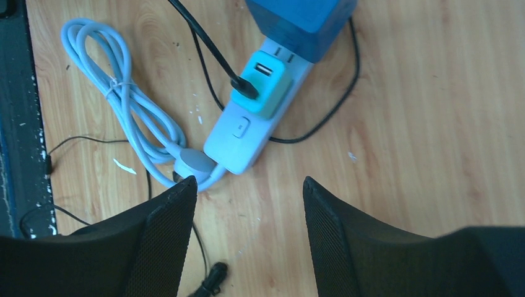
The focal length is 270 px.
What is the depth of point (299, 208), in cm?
25.0
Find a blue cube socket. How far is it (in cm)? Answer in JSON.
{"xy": [301, 23], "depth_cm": 16.0}
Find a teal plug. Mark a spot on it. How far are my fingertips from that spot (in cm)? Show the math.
Where the fingertips would meet: pixel (249, 182), depth ≈ 14.9 cm
Teal plug: pixel (265, 72), depth ≈ 17.9 cm
Ahead = object depth − fingertip depth = 17.9 − 14.9 = 3.0 cm
Right of the fingertips ≈ 0.9 cm
Down from the fingertips ≈ -6.9 cm
Total distance = √(ahead² + right² + down²) = √(3.0² + 0.9² + (-6.9)²) = 7.6 cm
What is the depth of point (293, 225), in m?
0.252
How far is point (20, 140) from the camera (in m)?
0.335
